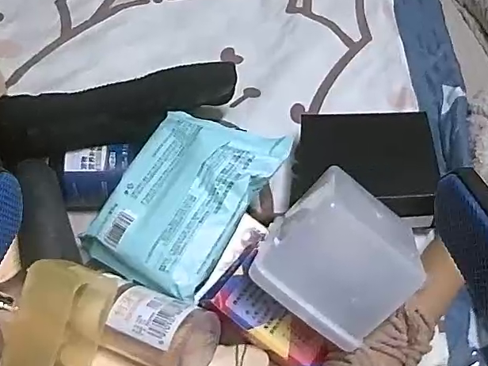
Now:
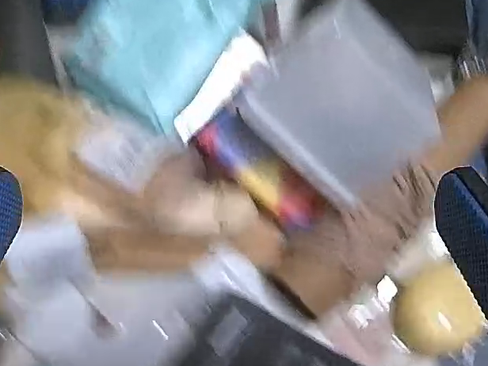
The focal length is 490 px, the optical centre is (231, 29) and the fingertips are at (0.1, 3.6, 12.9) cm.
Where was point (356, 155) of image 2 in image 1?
[354, 304]
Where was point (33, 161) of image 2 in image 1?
[65, 328]
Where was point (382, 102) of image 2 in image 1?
[372, 256]
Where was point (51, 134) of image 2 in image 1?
[80, 305]
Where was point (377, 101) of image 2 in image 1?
[368, 256]
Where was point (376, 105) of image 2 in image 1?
[368, 259]
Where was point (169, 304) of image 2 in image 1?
out of view
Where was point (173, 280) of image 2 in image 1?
out of view
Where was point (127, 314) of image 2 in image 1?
out of view
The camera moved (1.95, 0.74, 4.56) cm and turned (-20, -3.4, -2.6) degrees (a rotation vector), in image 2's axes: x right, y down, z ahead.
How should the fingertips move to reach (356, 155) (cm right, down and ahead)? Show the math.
Match in image 1: (354, 304)
Lens distortion: too large to triangulate
Depth by eye ≈ 23.4 cm
Right of the camera ≈ 6.2 cm
Down from the camera ≈ 6.3 cm
From the fingertips = (right, down, depth) − fingertips = (6.2, 6.3, 23.4) − (0.1, 3.6, 12.9) = (6.1, 2.7, 10.5) cm
Would closing now pinch that exact spot? no
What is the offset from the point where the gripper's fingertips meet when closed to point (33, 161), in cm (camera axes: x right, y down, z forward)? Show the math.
Match in image 1: (65, 328)
Lens distortion: too large to triangulate
Depth by eye ≈ 23.1 cm
Right of the camera ≈ -10.2 cm
Down from the camera ≈ 6.8 cm
From the fingertips = (right, down, depth) − fingertips = (-10.2, 6.8, 23.1) − (0.1, 3.6, 12.9) = (-10.3, 3.2, 10.2) cm
Would closing now pinch that exact spot? no
